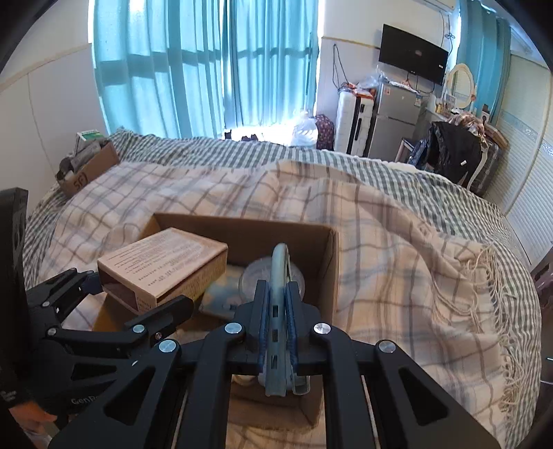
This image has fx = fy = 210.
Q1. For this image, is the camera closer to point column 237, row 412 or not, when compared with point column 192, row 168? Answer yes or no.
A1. Yes.

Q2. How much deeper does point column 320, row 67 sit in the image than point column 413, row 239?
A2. Approx. 1.303 meters.

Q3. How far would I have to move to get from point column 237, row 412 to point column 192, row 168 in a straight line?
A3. Approx. 0.484 meters.

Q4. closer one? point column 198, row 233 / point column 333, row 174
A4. Point column 198, row 233.

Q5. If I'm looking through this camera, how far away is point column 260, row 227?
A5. Approx. 0.221 meters.

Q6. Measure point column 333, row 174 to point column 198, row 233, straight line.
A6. Approx. 0.279 meters.

